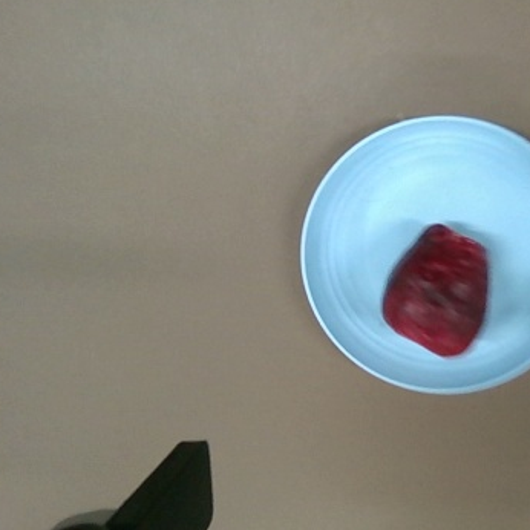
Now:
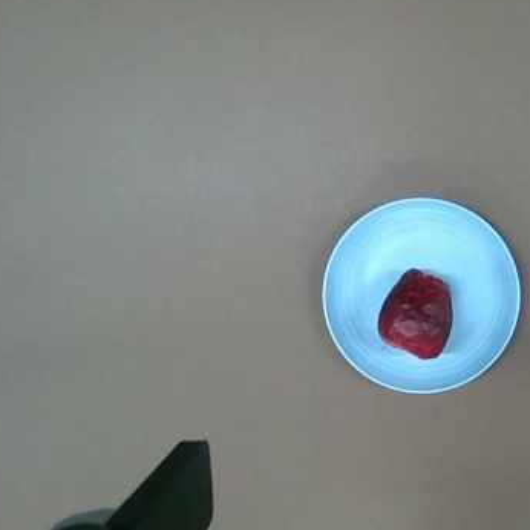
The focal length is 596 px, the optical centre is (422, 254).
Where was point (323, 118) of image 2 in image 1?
out of view
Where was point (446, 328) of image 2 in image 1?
[480, 314]
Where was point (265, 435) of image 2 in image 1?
[222, 425]
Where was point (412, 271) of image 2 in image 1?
[437, 229]
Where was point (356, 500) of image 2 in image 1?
[339, 512]
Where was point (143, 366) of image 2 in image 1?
[56, 325]
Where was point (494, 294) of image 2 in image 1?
out of view
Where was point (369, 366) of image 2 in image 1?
[366, 351]
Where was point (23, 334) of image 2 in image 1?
out of view
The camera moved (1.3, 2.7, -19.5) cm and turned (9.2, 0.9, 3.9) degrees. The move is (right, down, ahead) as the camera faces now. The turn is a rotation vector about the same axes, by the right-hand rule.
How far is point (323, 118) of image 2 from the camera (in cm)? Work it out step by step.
In image 1: out of view, so can't triangulate
Estimated depth ≈ 61.0 cm
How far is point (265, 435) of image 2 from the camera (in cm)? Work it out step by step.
In image 1: (222, 425)
Lens distortion: small
Without the rotation = (222, 425) rotated by (-9.2, -0.9, -3.9) degrees = (215, 551)
Disparity in y = 551 - 435 = 116 px
Pixels from centre = 551 - 254 = 297 px
Depth = (focal length · move down - pixels from centre · move ahead) / disparity = (596 · 2.7 - 297 · (-19.5)) / 116 = (1609.2 - (-5791.5)) / 116 = 7400.7 / 116 = 63.8 cm
